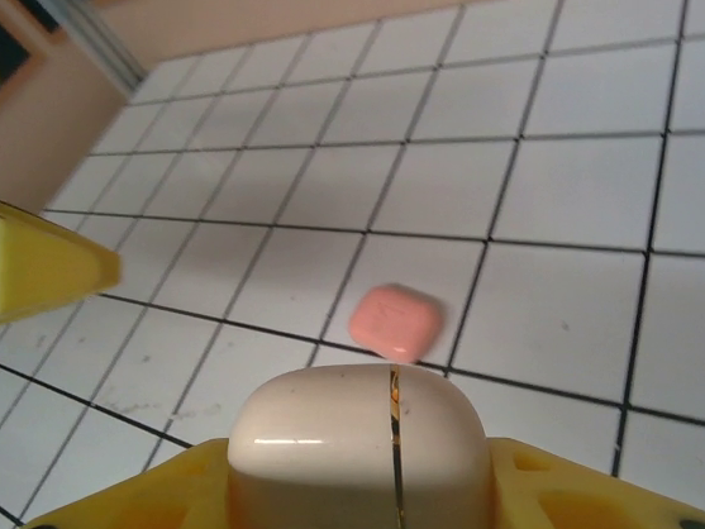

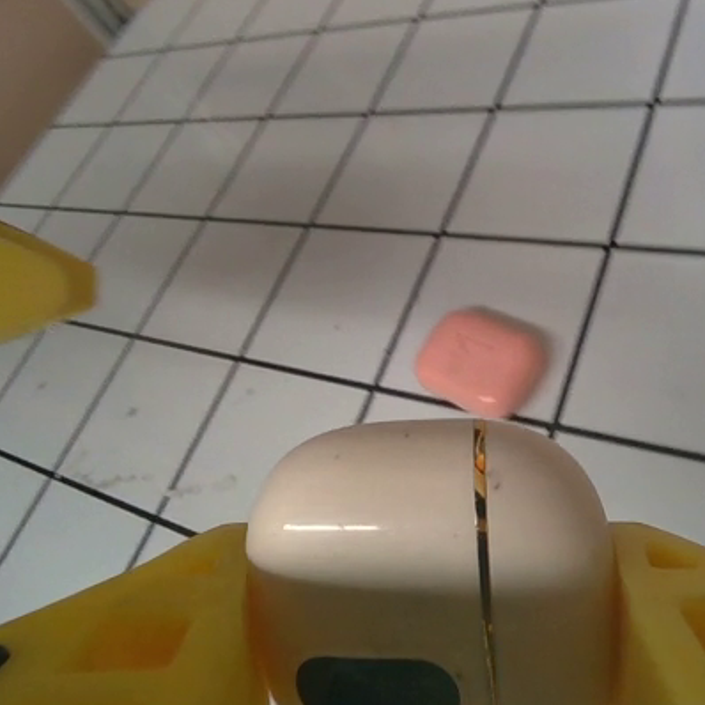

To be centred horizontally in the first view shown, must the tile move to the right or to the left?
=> left
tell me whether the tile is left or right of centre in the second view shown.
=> right
